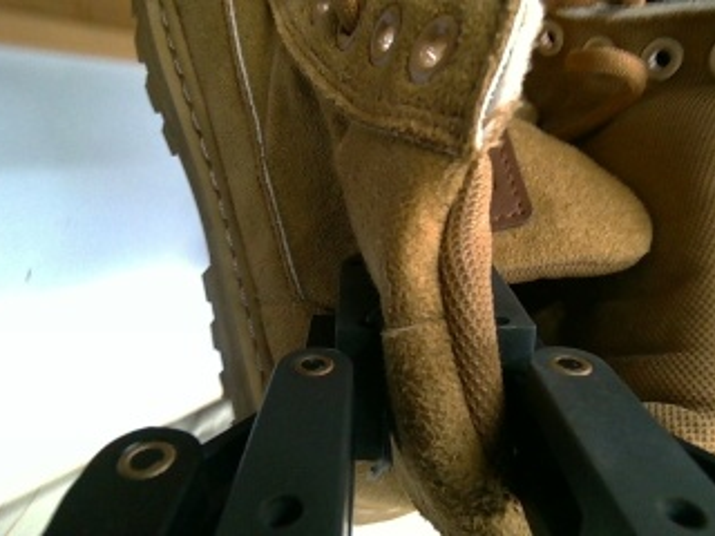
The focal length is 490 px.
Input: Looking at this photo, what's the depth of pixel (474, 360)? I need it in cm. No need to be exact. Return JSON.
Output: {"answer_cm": 7}
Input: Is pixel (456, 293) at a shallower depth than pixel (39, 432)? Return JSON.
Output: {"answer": true}
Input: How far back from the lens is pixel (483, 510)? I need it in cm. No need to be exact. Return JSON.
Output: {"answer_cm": 8}
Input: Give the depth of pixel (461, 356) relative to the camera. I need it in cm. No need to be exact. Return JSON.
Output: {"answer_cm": 8}
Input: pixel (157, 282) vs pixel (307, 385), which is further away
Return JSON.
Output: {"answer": "pixel (157, 282)"}
